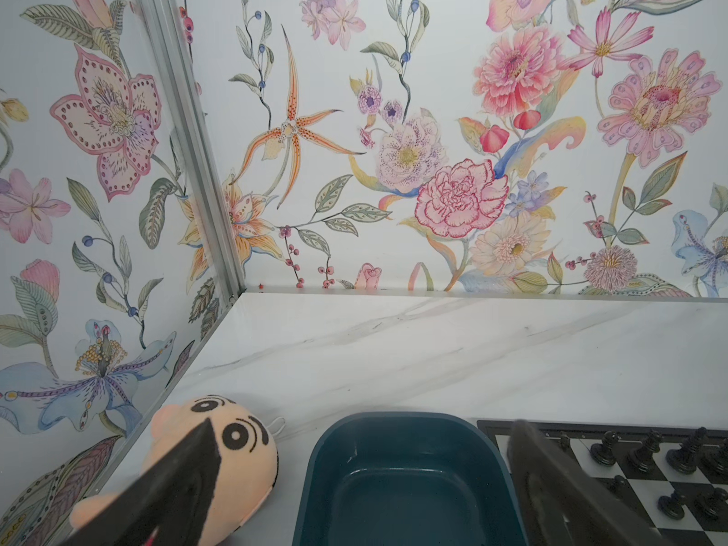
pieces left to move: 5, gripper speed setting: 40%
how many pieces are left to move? 5 pieces
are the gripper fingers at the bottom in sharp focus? No, they're blurry.
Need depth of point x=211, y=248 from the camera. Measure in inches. 22.8 in.
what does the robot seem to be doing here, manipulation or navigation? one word Manipulation
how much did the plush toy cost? Can't tell the plush toy's price from a photo.
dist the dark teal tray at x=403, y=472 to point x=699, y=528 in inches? 9.4 in.
